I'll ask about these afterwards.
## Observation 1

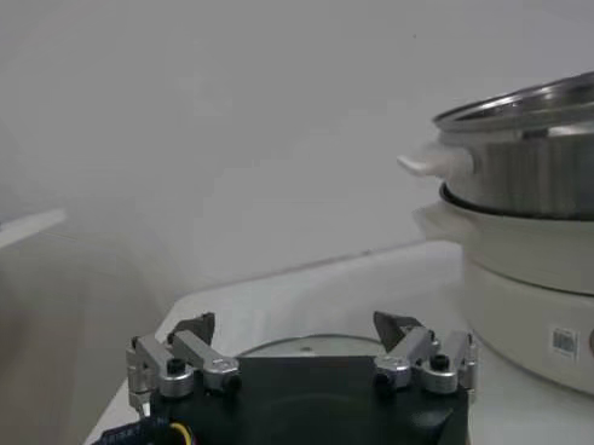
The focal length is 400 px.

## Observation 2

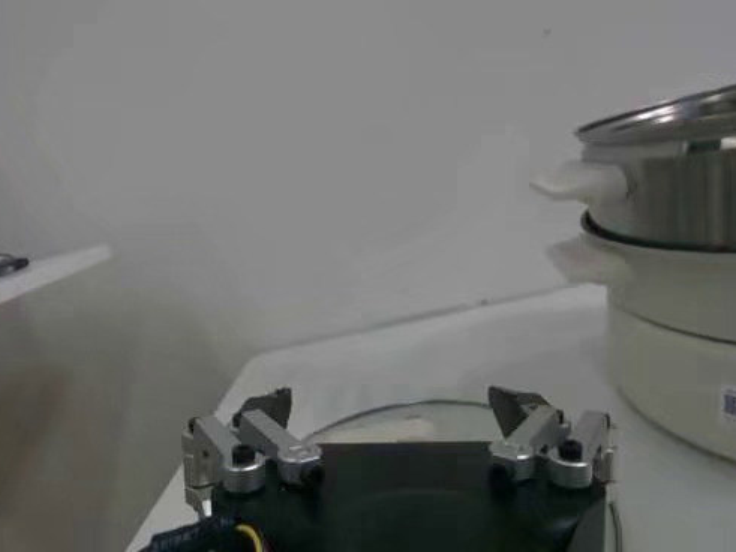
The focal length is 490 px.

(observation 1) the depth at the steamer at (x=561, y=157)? 10.3 in
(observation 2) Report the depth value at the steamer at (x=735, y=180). 10.0 in
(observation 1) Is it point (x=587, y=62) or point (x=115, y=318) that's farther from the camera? point (x=115, y=318)
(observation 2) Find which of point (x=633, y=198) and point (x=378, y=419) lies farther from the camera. point (x=378, y=419)
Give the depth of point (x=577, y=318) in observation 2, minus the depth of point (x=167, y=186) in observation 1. -4.0 in
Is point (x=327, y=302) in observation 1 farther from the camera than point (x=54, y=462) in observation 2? nope
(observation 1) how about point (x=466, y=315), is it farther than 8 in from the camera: yep
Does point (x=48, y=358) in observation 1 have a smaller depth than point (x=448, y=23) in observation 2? nope
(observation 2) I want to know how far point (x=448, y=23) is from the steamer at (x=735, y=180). 17.2 in
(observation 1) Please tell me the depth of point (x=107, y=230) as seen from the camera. 27.4 in
